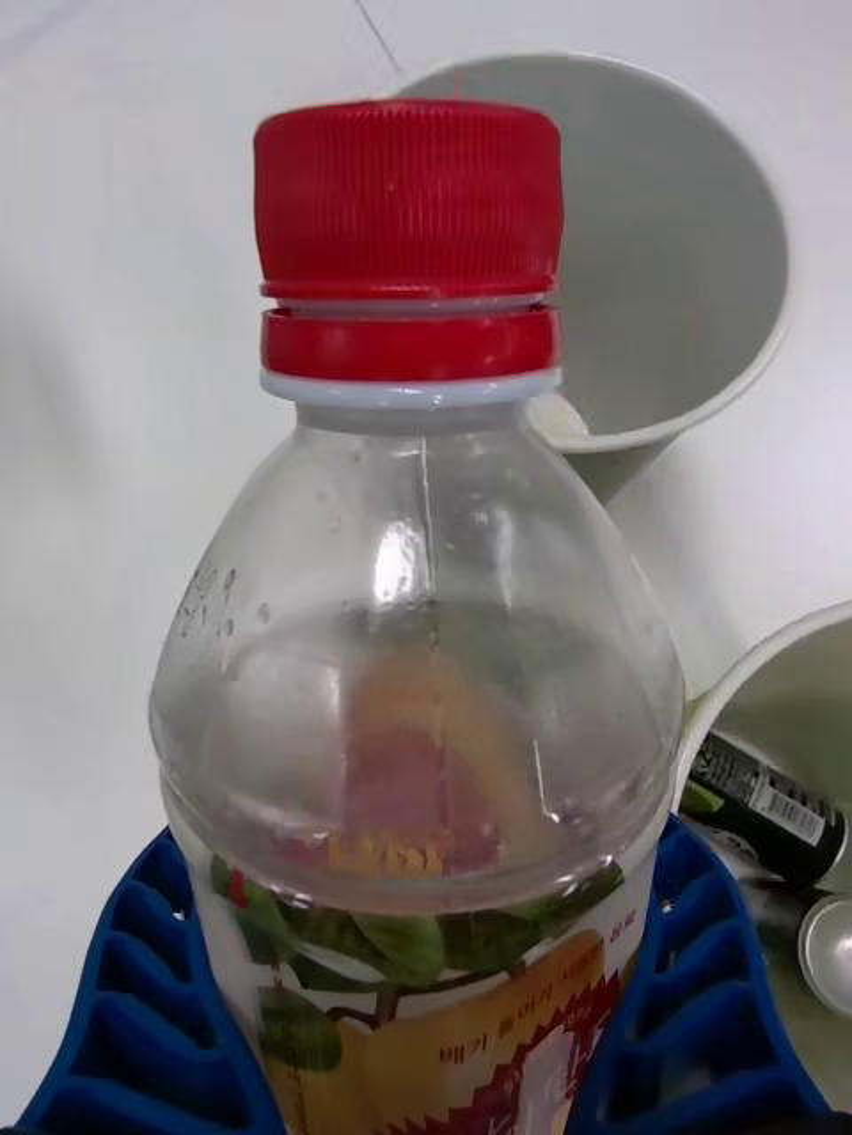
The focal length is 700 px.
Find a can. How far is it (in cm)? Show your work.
Position in the image: (794, 834)
Edges: (741, 852), (791, 779)
Apparent span = √((791 − 741)² + (852 − 779)²) = 88 px
True span ≈ 5.0 cm
Depth = focal length × true span / apparent span = 700 × 5.0 / 88 = 39.8 cm
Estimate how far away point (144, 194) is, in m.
0.572
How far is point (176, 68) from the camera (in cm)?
61.3
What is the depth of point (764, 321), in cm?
28.9
